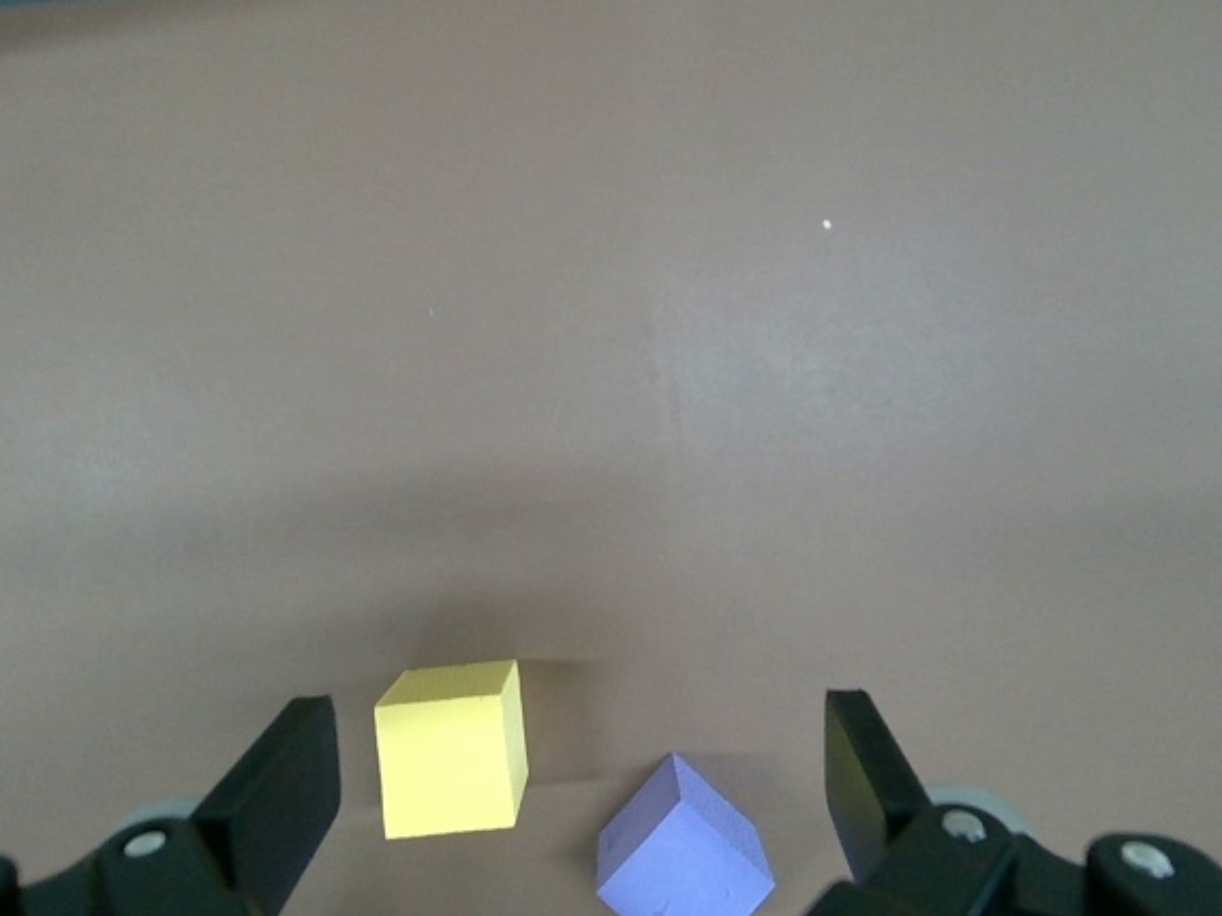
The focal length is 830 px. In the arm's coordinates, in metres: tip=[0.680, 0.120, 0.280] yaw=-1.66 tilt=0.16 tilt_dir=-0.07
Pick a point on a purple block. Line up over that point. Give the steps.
Purple block: at (681, 852)
Where the gripper would land: (614, 541)
Gap right in the image ≈ 0.030 m
Gap up in the image ≈ -0.139 m
Image right, in the arm's axes = (cos(yaw), sin(yaw)) = (cos(-1.66), sin(-1.66)) = (-0.089, -0.996)
Image up, in the arm's axes = (-sin(yaw), cos(yaw)) = (0.996, -0.089)
Move = gap right · image right + gap up · image up = 0.030 · (-0.089, -0.996) + (-0.139) · (0.996, -0.089) = (-0.141, -0.018) m
Goal = tip + move = (0.680, 0.120) + (-0.141, -0.018) = (0.539, 0.102) m
Distance to move = √((-0.141)² + (-0.018)²) = 0.142 m
Lined up already (within 0.02 m)? 0.142 ≥ 0.02, so no
